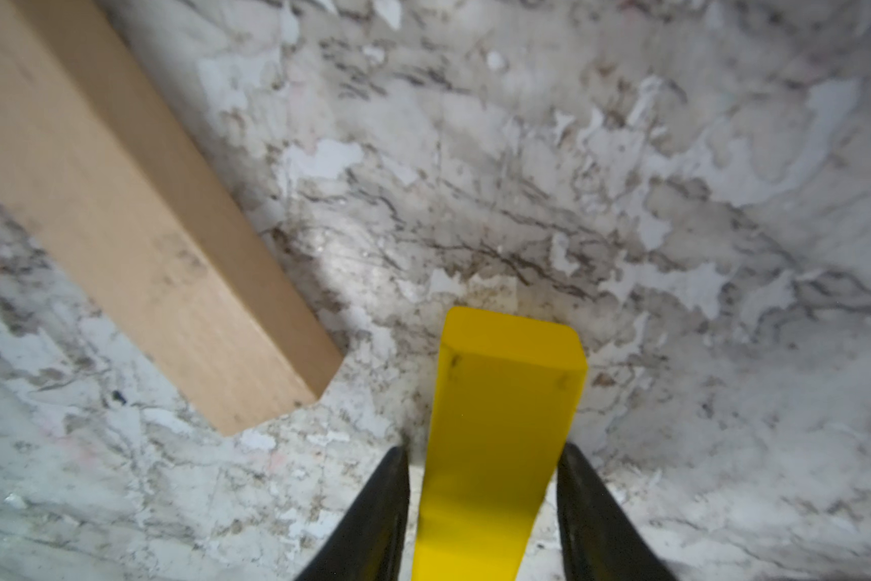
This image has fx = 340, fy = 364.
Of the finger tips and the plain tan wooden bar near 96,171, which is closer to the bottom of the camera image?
The finger tips.
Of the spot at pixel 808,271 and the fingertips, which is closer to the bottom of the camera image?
The fingertips.
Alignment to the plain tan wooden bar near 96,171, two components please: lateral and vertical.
6.4 cm left, 7.7 cm up.
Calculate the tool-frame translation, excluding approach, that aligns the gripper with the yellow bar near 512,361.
0.7 cm right, 4.3 cm up.
